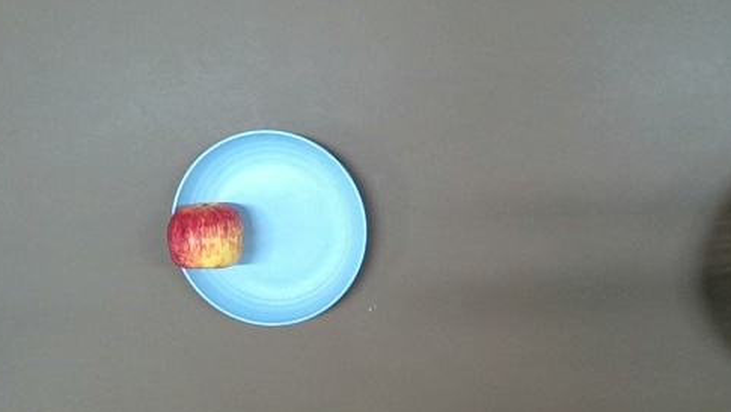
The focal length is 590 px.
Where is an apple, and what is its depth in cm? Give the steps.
Location: (205, 236)
Edges: (168, 235), (243, 235)
Size in pixels = 243 − 168 = 75 px
Real size ≈ 7.0 cm
Depth = focal length × real size ÷ size in pixels = 590 × 7.0 ÷ 75 = 55.1 cm
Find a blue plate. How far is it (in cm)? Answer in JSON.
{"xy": [293, 230], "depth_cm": 61.1}
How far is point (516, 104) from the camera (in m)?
0.586
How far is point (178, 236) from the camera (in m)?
0.551
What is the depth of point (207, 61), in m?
0.590
